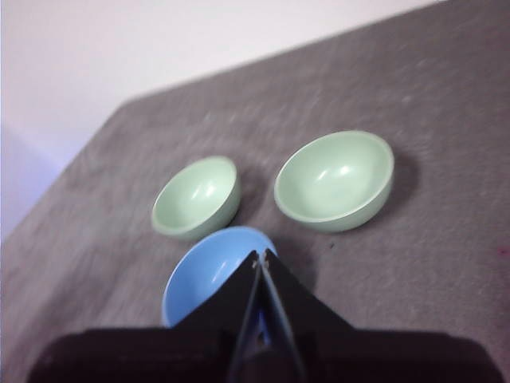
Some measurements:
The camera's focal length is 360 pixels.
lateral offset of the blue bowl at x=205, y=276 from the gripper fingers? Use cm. left: 6.5
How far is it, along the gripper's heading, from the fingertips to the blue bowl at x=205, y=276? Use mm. 247
